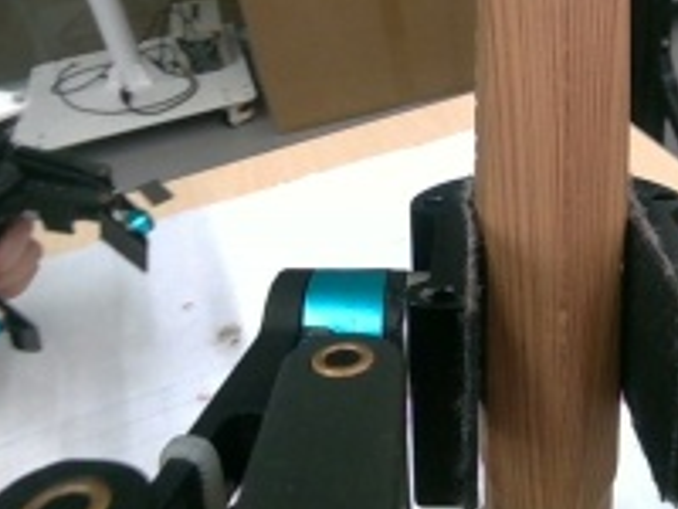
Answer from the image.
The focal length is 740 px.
Query: Has point [144, 215] got more than 1 m of space between it and the camera? Return JSON.
Result: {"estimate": false}
Query: Based on this photo, what's the distance between point [144, 215] and point [462, 66] in m? Roughly is fine. Return JSON.
Result: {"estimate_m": 1.79}
Query: Give me the range from the camera to point [588, 412]. I need it in m. Roughly is fine. Return JSON.
Result: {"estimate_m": 0.09}
Query: Checking: how far is point [445, 62] from my camera right now in m? Roughly is fine. Return JSON.
Result: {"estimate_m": 2.10}
Query: Would you say point [100, 385] lies more than 0.2 m from where the camera is? Return JSON.
Result: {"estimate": true}
